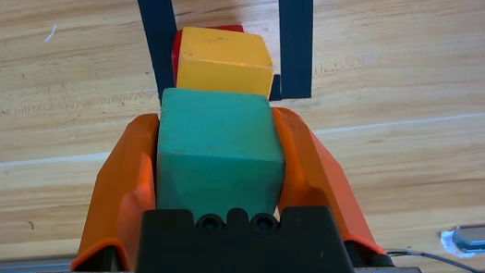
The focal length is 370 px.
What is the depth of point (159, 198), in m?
0.119
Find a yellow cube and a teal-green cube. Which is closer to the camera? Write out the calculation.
Yellow cube: at (219, 60), depth: about 14.5 cm
Teal-green cube: at (221, 164), depth: about 11.3 cm
Comparison: 11.3 < 14.5
Answer: teal-green cube
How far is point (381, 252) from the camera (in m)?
0.085
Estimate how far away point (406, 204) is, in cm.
29.1
